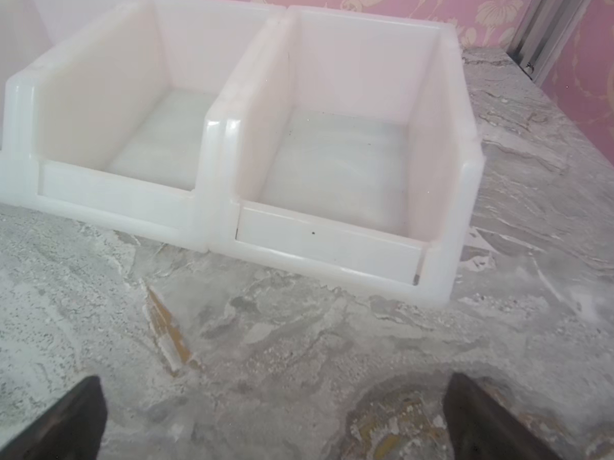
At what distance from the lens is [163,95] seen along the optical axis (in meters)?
0.306

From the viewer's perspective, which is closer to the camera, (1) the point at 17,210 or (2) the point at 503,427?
(2) the point at 503,427

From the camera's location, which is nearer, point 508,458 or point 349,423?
point 508,458

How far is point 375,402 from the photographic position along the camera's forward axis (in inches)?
6.80

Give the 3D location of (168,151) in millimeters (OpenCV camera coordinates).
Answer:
(-112, -60, 264)

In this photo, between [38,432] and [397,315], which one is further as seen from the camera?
[397,315]

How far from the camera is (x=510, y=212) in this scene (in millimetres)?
251

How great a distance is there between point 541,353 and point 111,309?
22.6 cm

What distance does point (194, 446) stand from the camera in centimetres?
15.5

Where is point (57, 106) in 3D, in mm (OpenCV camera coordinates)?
(-151, -70, 188)

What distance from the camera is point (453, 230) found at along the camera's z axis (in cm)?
16.8

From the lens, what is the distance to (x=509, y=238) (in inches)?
9.33

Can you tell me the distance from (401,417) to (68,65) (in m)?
0.257

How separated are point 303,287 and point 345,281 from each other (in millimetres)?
28

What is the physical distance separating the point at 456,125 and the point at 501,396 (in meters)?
0.123

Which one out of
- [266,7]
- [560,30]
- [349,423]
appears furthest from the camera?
[560,30]

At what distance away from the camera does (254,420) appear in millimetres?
163

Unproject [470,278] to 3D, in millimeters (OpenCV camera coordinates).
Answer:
(94, 25, 217)

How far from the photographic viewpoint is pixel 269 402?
16.8 cm

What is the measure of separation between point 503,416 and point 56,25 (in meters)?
0.397

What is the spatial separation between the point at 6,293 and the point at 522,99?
0.428m

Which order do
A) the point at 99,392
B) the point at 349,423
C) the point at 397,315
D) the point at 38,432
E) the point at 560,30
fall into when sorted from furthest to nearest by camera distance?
the point at 560,30 → the point at 397,315 → the point at 349,423 → the point at 99,392 → the point at 38,432

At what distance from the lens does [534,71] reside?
0.429 meters
